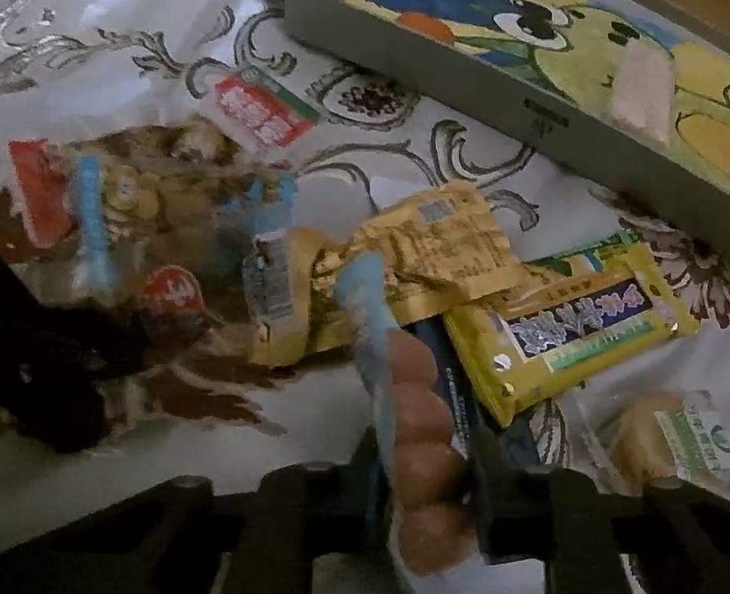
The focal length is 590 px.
Is the spot at pixel (269, 495) or is the spot at pixel (438, 145) the farther one from the camera? spot at pixel (438, 145)
If you measured straight from the spot at pixel (456, 96) to the spot at pixel (269, 495) with a ruler, what would you get in centimetres? Just the number. 23.0
What is the depth value of the spot at pixel (716, 20) in centimetres? Just the number. 38.0
What's the camera's distance to the spot at pixel (456, 96) in centimetres? Just the number. 27.2
What is the depth value of the spot at pixel (504, 436) in centimetres? Just the number. 18.3
If I'm looking through this camera, how far away is the spot at pixel (558, 361) in centimetres? Just the number. 19.2
Distance between the spot at pixel (504, 436) and the spot at pixel (716, 20) please
I need it in centimetres. Just the number. 41.1
depth from camera for the spot at pixel (662, 383)
I need it in centimetres. Just the number. 20.8
